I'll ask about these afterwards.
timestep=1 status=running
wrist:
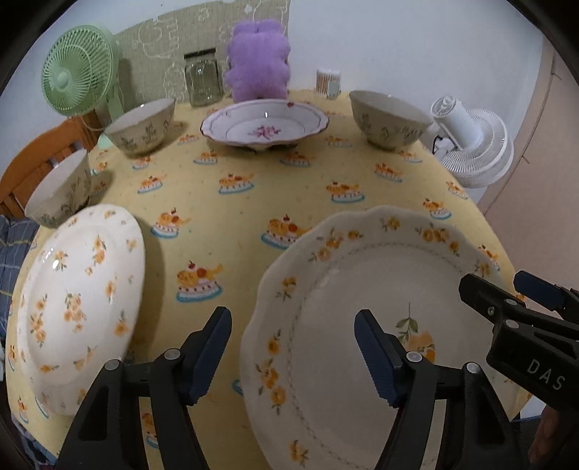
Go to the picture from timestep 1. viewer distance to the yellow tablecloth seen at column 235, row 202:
0.210 m
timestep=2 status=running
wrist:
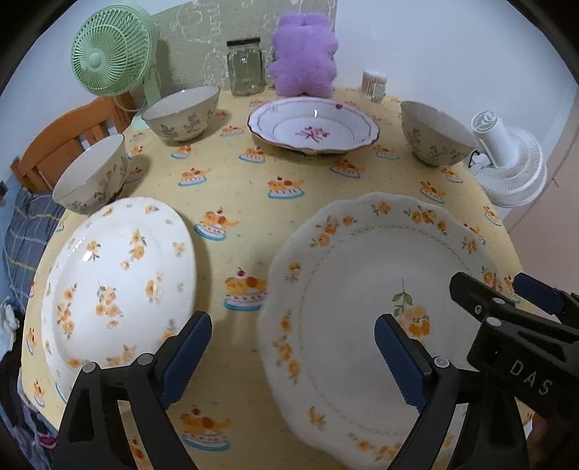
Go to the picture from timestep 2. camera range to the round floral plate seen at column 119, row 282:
0.165 m
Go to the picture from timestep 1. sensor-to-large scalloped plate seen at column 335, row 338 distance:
0.133 m
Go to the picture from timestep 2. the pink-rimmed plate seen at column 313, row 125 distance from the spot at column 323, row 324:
0.288 m
